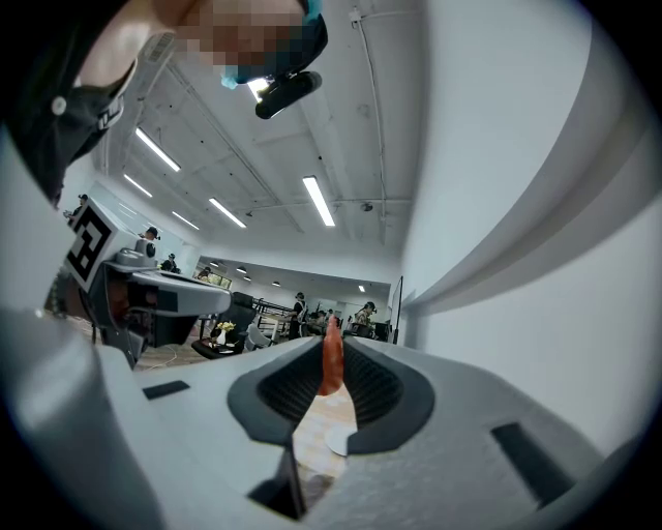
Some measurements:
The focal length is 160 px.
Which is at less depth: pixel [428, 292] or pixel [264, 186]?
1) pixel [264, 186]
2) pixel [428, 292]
2)
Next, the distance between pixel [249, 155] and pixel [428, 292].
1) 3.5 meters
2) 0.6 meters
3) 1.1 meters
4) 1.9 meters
1)
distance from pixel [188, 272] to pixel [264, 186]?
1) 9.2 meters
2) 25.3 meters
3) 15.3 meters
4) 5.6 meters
4)
